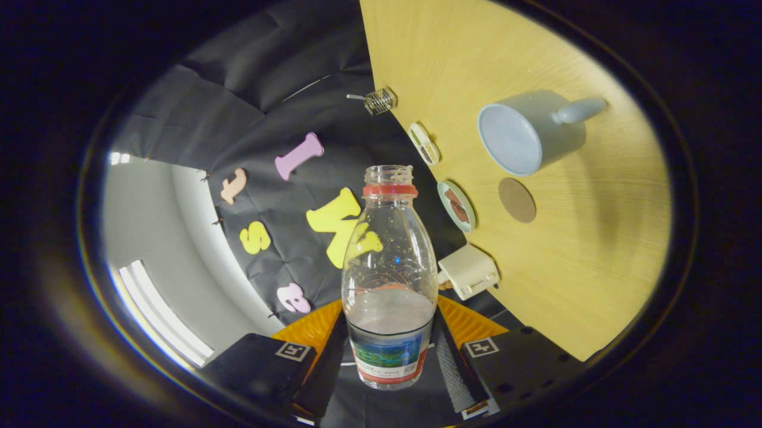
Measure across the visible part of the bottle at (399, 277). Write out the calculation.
Real span ≈ 5.0 cm
Edges: (342, 277), (436, 277)
Apparent span = 436 - 342 = 94 px
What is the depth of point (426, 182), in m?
0.791
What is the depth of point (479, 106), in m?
0.208
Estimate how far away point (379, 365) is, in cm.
8.9
